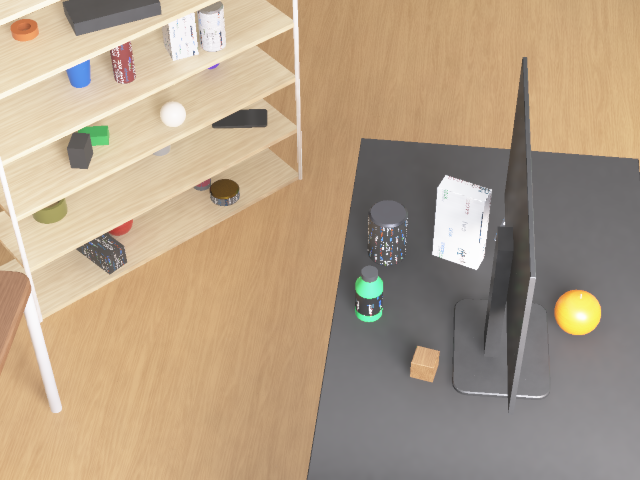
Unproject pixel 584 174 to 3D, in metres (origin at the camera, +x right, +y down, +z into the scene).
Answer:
(0.545, -0.135, 2.514)

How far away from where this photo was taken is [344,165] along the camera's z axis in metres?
3.602

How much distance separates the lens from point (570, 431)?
81.14 inches

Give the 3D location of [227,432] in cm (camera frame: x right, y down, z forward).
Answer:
(-22.2, 46.2, 292.9)

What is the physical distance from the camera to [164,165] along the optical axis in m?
3.322

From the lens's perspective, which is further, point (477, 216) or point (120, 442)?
point (120, 442)

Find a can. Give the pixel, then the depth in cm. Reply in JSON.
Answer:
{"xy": [387, 232], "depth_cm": 226.9}

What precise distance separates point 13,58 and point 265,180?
962 millimetres

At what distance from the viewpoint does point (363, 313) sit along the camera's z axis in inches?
87.62

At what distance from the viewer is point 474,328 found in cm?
221.1

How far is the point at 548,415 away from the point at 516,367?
29.7 centimetres

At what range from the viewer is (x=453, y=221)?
227.0 centimetres

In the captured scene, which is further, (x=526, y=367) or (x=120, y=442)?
(x=120, y=442)

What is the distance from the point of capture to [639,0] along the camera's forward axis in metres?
4.182

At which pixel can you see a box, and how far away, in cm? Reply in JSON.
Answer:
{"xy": [461, 221], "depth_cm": 226.0}

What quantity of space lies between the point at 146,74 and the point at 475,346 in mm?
1254

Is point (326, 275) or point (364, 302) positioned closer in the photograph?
point (364, 302)

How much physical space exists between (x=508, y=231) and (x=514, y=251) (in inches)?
1.85

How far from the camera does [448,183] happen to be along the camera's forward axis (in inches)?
88.09
